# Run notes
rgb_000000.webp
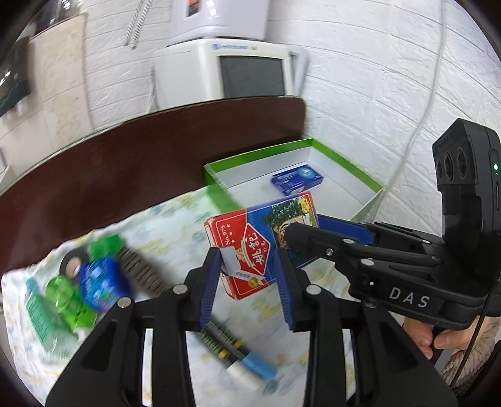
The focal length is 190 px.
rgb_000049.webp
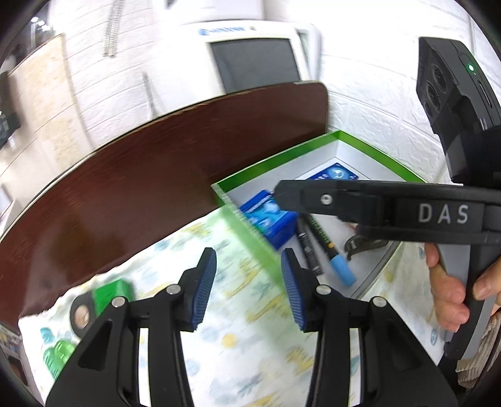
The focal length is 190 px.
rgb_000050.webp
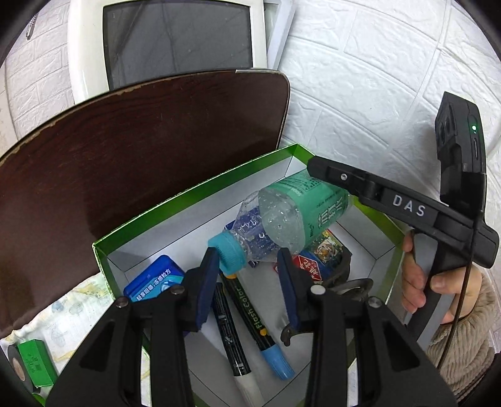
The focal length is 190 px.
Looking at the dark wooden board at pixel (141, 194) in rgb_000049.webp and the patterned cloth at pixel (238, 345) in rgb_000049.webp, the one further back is the dark wooden board.
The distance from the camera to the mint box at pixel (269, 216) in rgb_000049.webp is 21.2 centimeters.
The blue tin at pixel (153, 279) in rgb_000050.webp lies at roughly 12.5 centimeters from the camera.
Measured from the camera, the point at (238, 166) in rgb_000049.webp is 25.8 centimeters away.
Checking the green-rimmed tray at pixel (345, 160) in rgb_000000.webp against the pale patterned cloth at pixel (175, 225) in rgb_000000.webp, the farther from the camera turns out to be the green-rimmed tray.
